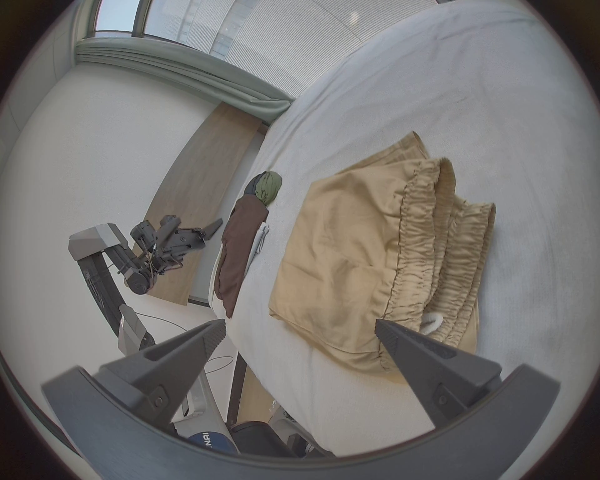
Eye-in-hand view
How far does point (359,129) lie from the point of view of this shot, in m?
0.267 metres

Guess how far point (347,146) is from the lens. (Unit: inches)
11.0 inches

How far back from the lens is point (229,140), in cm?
101.7 centimetres

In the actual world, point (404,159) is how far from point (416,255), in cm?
12.7 centimetres

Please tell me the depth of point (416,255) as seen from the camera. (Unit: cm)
12.0 centimetres

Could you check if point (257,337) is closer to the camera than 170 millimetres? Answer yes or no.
no

